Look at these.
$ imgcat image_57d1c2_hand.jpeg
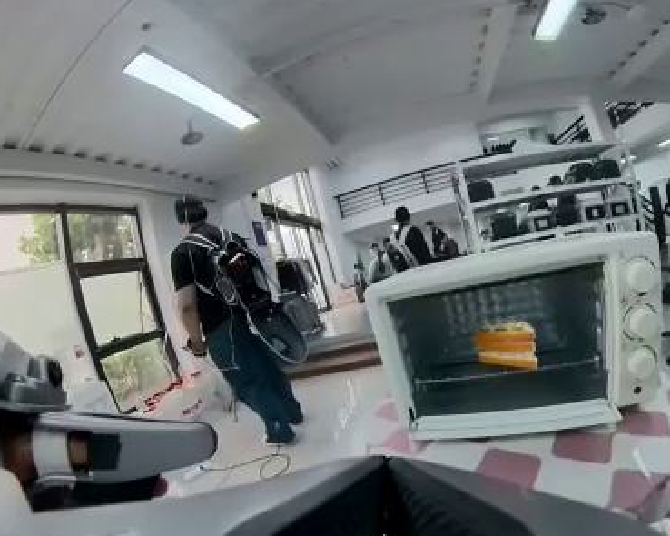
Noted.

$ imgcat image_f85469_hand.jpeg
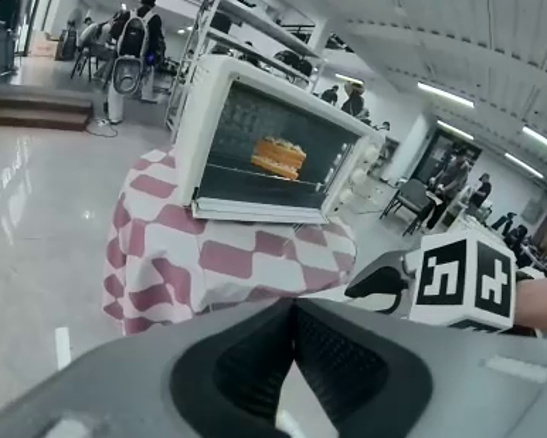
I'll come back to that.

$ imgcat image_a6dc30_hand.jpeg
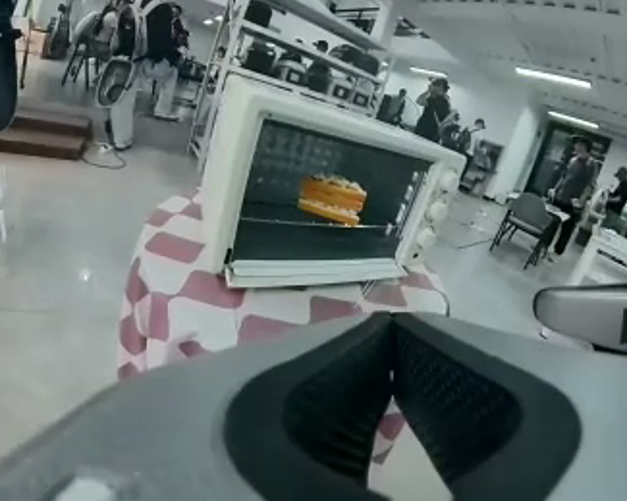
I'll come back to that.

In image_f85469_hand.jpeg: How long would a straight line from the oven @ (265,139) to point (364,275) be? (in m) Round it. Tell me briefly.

0.3 m or so.

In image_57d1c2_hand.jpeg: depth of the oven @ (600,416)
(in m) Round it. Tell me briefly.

Estimated at 0.2 m.

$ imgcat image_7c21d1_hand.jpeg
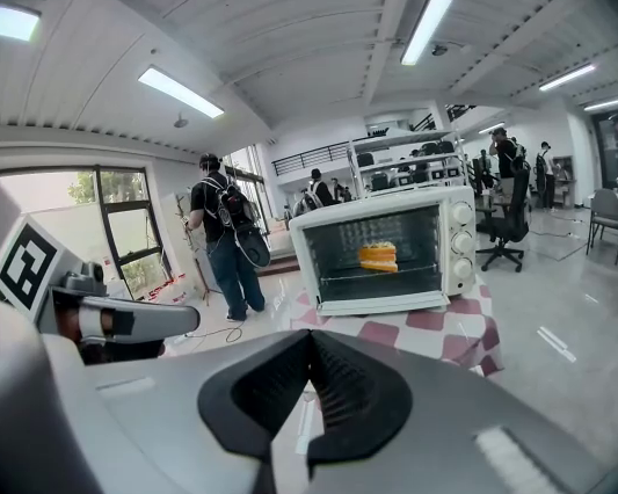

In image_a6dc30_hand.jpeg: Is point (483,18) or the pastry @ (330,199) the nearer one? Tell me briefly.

The pastry @ (330,199), it seems.

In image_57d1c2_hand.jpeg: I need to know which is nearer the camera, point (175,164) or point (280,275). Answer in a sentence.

That's point (175,164).

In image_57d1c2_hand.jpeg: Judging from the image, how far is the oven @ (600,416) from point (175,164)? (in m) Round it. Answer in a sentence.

My estimate is 3.9 m.

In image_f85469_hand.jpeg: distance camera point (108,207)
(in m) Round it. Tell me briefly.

Maybe 1.2 m.

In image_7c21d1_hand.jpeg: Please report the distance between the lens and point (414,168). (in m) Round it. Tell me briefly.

Roughly 2.6 m from the viewpoint.

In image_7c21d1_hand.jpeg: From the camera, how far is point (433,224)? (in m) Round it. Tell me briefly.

Close to 0.3 m.

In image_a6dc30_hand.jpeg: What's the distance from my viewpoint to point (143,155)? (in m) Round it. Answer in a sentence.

It's roughly 2.6 m from the lens.

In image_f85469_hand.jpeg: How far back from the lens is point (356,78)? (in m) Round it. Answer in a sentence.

Its depth is about 4.3 m.

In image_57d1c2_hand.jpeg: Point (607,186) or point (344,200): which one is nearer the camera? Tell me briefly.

Going with point (607,186).

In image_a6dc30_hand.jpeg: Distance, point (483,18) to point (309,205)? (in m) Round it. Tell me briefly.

About 4.0 m.

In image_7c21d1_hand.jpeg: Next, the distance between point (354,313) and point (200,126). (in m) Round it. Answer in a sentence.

My estimate is 3.4 m.

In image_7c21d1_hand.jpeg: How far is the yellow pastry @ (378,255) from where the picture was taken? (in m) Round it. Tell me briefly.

Maybe 0.4 m.

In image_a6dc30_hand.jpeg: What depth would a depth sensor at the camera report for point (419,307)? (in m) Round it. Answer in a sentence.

Its depth is about 0.5 m.

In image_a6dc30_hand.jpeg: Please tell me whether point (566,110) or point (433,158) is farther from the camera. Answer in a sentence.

The farther one is point (566,110).

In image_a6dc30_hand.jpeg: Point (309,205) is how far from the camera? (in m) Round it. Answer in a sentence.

The depth is 0.5 m.

